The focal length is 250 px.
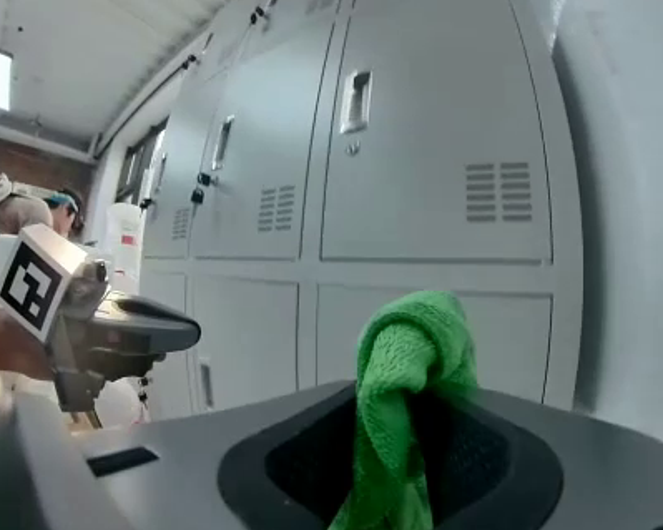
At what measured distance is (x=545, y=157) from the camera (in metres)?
0.184

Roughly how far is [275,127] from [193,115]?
13.69 inches

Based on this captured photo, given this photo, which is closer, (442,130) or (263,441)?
(263,441)

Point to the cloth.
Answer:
[401, 406]

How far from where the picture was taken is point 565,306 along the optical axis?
0.556ft

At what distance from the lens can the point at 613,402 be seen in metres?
0.111

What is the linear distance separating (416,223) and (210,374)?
434 millimetres

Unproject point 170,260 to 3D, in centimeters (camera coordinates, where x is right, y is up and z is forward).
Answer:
(-35.9, 1.0, 54.1)

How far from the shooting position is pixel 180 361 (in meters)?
0.494

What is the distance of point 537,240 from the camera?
0.189 m

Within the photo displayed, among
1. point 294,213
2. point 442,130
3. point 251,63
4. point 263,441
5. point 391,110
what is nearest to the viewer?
point 263,441

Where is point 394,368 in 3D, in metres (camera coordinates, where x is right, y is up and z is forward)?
(0.020, -0.035, 0.078)

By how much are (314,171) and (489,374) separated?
329 millimetres

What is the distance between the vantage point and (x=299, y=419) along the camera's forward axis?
2.94 inches

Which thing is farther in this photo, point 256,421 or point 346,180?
point 346,180

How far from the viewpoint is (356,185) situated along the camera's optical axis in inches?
11.99

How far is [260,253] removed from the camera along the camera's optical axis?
0.383 m

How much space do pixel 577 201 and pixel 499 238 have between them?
0.303ft
